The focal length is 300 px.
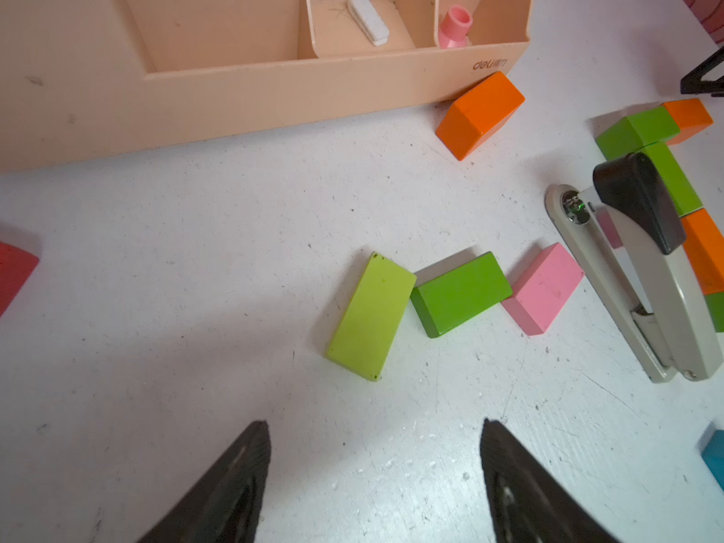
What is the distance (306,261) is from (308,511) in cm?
11.3

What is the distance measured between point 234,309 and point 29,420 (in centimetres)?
8.5

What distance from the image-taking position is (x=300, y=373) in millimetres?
157

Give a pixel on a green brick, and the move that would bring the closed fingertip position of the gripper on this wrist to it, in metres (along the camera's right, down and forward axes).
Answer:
[460, 293], offset (0.054, -0.037, 0.080)

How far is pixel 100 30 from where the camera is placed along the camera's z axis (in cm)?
11.2

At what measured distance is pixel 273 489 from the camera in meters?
0.140

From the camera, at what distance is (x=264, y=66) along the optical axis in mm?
147

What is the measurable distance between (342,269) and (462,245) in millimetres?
84

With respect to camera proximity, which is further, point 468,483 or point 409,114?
point 409,114

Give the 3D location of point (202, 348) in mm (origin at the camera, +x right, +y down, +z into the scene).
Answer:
(-76, 35, 150)

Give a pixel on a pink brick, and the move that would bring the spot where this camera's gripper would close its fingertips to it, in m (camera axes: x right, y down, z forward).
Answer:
[544,288], offset (0.114, -0.039, 0.095)

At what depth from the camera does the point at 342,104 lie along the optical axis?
0.624ft

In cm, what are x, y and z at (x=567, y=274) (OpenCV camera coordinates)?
(13.8, 0.2, 19.9)

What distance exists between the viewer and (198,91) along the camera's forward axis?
14.5cm

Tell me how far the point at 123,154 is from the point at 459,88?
220 millimetres

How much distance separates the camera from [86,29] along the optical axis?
11.0 centimetres

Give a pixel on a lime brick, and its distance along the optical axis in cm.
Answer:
(372, 316), 16.0 cm

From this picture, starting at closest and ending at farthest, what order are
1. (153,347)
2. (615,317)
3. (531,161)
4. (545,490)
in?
1. (545,490)
2. (153,347)
3. (615,317)
4. (531,161)

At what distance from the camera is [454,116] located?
0.670ft

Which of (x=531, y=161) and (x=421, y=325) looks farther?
(x=531, y=161)
